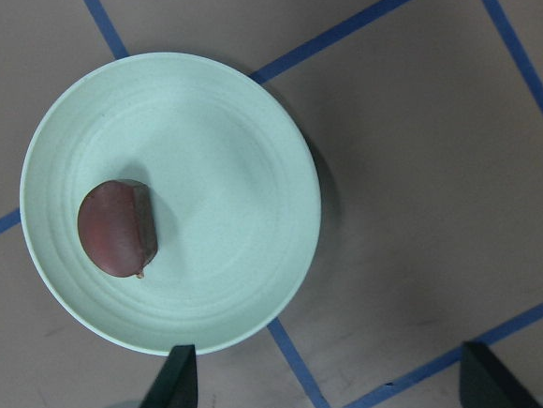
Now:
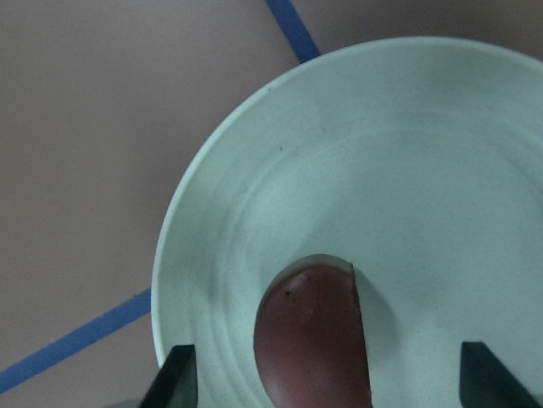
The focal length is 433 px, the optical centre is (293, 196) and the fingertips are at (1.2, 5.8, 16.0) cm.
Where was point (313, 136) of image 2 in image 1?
[123, 107]
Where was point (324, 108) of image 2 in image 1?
[127, 91]
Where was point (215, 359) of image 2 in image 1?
[67, 244]
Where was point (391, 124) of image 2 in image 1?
[170, 101]
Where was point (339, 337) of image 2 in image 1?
[121, 218]
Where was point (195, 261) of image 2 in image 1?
[50, 183]
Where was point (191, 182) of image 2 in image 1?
[42, 134]
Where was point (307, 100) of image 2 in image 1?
[115, 86]
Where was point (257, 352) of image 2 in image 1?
[79, 230]
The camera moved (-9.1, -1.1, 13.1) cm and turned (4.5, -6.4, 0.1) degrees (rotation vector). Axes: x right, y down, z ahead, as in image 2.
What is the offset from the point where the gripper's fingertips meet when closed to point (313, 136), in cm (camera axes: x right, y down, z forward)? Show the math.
Same point in image 1: (123, 107)
Lens distortion: small
Corrected for the turn = (123, 107) rotated by (-4.5, 6.4, -0.1) degrees = (178, 145)
Disparity in x = 178 - 313 = -135 px
Pixels from centre = 178 - 293 = -115 px
Depth = (focal length * move right - pixels from centre * move ahead) / disparity = (433 * (-9.1) - (-115) * 13.1) / (-135) = (-3940.3 - (-1506.5)) / (-135) = -2433.8 / (-135) = 18.0 cm
Right of the camera = (x - centre x) * depth / focal length = (313 - 293) * 18.0 / 433 = 0.8 cm
Down from the camera = (y - centre y) * depth / focal length = (136 - 196) * 18.0 / 433 = -2.5 cm
Offset = (right, down, depth) - fingertips = (0.8, -2.5, 18.0) - (1.2, 5.8, 16.0) = (-0.4, -8.3, 2.0) cm
Would the fingertips close on that exact spot? no
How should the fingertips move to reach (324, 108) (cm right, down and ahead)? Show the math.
Same point in image 1: (127, 91)
Lens distortion: small
Corrected for the turn = (127, 91) rotated by (-4.5, 6.4, -0.1) degrees = (182, 130)
Disparity in x = 182 - 324 = -142 px
Pixels from centre = 182 - 293 = -111 px
Depth = (focal length * move right - pixels from centre * move ahead) / disparity = (433 * (-9.1) - (-111) * 13.1) / (-142) = (-3940.3 - (-1454.1)) / (-142) = -2486.2 / (-142) = 17.5 cm
Right of the camera = (x - centre x) * depth / focal length = (324 - 293) * 17.5 / 433 = 1.3 cm
Down from the camera = (y - centre y) * depth / focal length = (108 - 196) * 17.5 / 433 = -3.6 cm
Offset = (right, down, depth) - fingertips = (1.3, -3.6, 17.5) - (1.2, 5.8, 16.0) = (0.1, -9.4, 1.5) cm
Would the fingertips close on that exact spot? no
